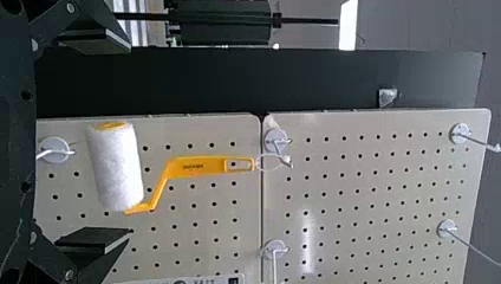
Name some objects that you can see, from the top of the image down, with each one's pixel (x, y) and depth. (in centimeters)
- white metal hook: [461, 133], 42.4 cm
- white metal hook: [275, 141], 36.4 cm
- yellow paint roller: [112, 146], 22.8 cm
- white metal hook: [53, 149], 31.0 cm
- white pegboard: [364, 199], 41.4 cm
- white pegboard: [209, 225], 37.5 cm
- white metal hook: [447, 228], 45.4 cm
- white metal hook: [273, 250], 39.7 cm

